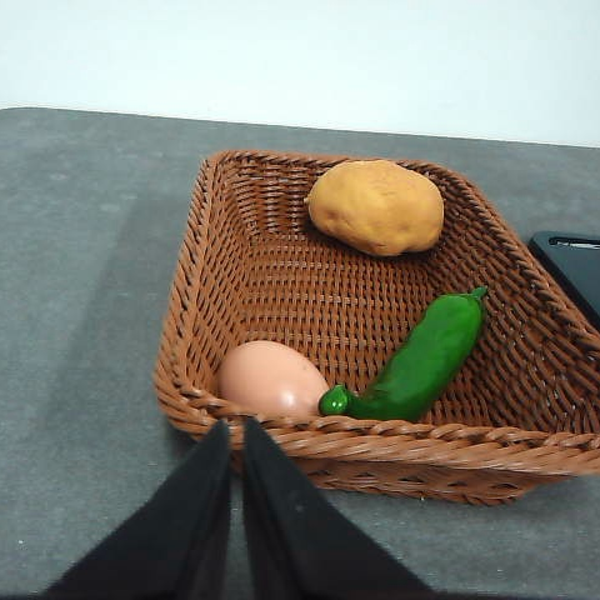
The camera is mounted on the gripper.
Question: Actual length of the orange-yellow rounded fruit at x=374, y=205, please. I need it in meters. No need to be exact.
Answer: 0.09 meters

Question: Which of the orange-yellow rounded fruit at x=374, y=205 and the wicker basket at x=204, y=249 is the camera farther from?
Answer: the orange-yellow rounded fruit

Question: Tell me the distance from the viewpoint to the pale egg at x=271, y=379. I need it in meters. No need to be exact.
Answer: 0.24 meters

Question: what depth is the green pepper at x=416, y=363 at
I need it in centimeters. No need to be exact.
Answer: 27 centimeters

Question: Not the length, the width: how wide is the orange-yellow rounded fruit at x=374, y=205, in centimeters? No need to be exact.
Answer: 6 centimeters

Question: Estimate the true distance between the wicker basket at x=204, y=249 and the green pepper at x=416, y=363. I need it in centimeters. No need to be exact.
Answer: 12 centimeters

